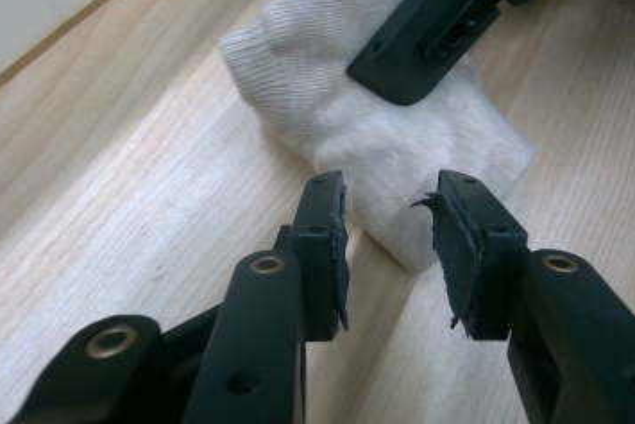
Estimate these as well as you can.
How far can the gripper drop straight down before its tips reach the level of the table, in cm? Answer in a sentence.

I'd estimate 2.2 cm.

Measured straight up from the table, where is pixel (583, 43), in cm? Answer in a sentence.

Its height is 0.0 cm.

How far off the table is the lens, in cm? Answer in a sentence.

It's 12.1 cm up.

